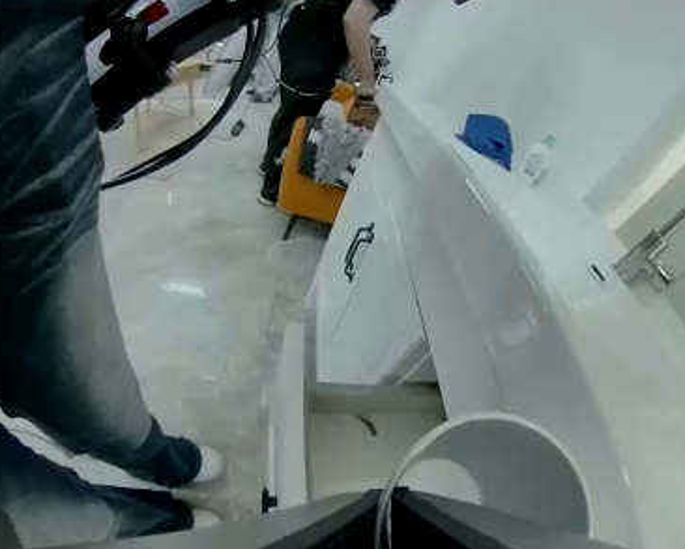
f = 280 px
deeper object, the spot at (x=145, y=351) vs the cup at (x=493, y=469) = The spot at (x=145, y=351).
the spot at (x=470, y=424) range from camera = 9.2 cm.
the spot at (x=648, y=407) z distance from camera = 19.9 cm.
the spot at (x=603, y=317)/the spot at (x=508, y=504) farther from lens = The spot at (x=603, y=317).
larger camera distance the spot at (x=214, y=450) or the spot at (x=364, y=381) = The spot at (x=214, y=450).
